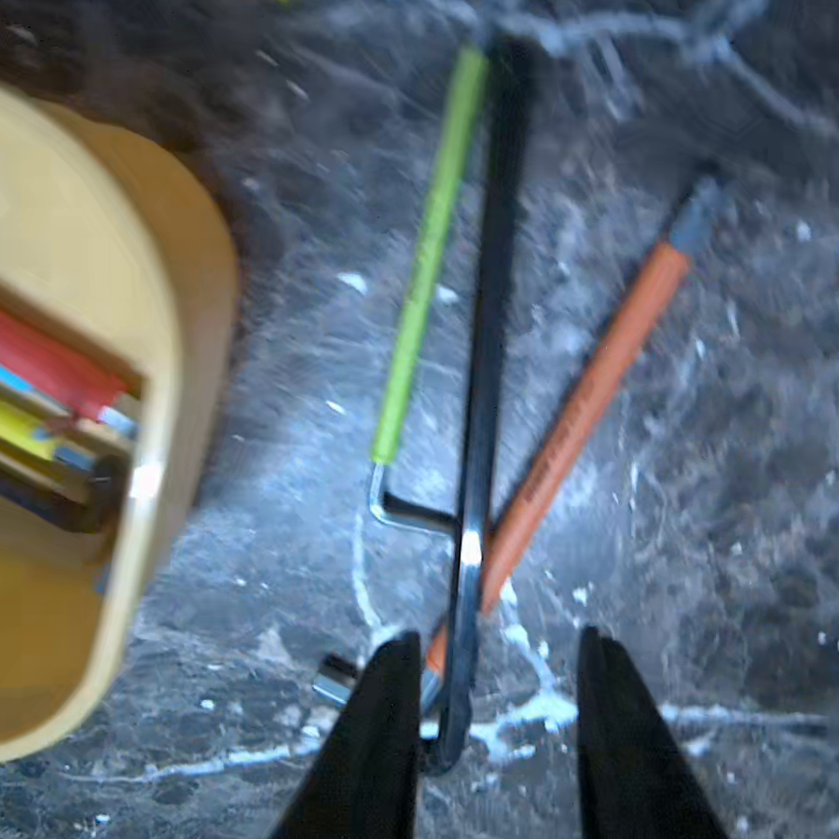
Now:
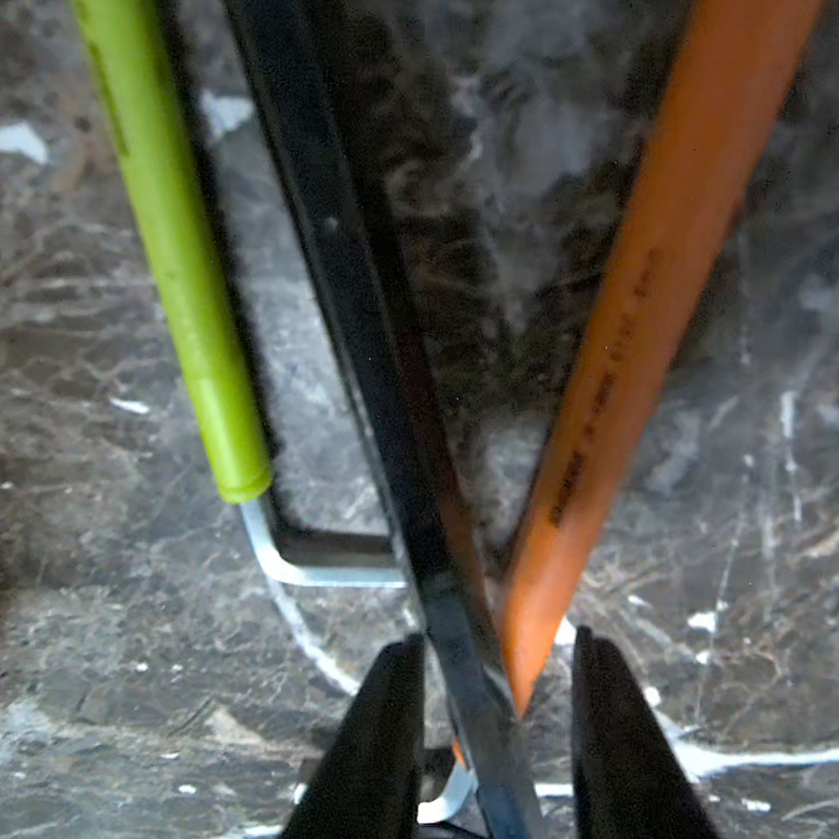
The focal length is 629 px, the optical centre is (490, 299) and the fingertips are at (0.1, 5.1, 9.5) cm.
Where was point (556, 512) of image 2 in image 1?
[523, 507]
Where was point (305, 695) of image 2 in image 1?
[337, 622]
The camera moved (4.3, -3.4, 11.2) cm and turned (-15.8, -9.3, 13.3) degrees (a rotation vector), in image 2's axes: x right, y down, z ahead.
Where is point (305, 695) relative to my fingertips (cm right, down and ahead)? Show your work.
In image 1: (337, 622)
Lens distortion: small
Corrected for the turn = (337, 622) rotated by (15.8, 9.3, -13.3) degrees = (501, 435)
Shift in y = 435 - 695 = -260 px
Pixels from centre = 435 - 299 = 136 px
Depth = (focal length × move down - pixels from centre × move ahead) / shift = (629 × (-3.4) - 136 × 11.2) / (-260) = (-2138.6 - 1523.2) / (-260) = -3661.8 / (-260) = 14.1 cm
Right of the camera ≈ -4.2 cm
Down from the camera ≈ 8.3 cm
From the fingertips = (right, down, depth) - fingertips = (-4.2, 8.3, 14.1) - (0.1, 5.1, 9.5) = (-4.3, 3.2, 4.6) cm
Between the fingers? no
